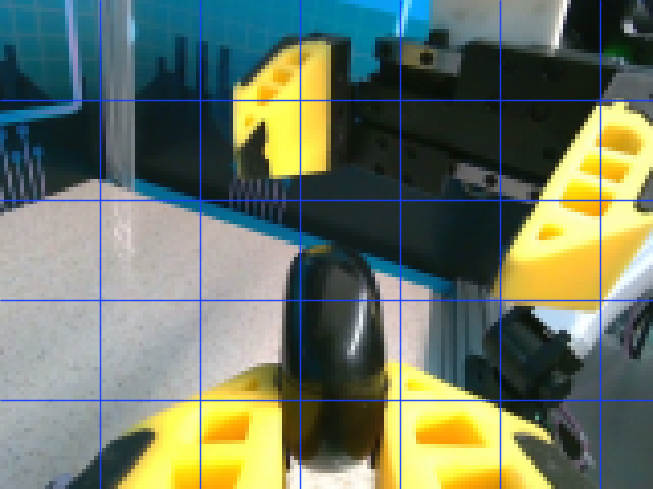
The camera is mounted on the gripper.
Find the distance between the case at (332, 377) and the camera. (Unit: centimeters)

6.6 centimetres.

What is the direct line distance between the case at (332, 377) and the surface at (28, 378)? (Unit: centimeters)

46.7 centimetres.

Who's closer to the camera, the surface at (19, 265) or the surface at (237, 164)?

The surface at (237, 164).

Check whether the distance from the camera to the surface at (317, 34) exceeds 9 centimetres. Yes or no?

Yes.

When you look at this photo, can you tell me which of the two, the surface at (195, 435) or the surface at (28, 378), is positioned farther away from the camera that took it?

The surface at (28, 378).

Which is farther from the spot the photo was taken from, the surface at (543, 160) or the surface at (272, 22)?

The surface at (272, 22).

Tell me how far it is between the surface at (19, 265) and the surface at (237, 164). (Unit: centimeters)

56.2 centimetres.

